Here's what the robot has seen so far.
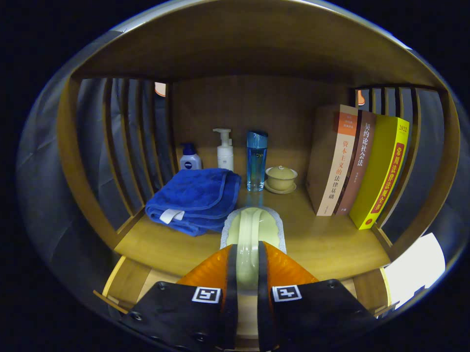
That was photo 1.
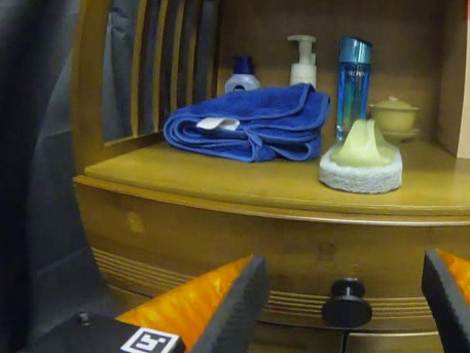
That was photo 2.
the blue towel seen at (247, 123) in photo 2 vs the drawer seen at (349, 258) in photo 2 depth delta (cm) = 13.1
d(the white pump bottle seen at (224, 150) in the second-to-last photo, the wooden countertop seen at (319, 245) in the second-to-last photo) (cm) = 34.2
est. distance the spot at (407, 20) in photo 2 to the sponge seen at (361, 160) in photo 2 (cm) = 40.8
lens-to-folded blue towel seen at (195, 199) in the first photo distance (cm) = 29.2
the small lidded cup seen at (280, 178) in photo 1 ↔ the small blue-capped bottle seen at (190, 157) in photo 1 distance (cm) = 25.7
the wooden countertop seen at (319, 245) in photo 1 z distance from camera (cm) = 23.7
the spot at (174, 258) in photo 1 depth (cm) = 22.4
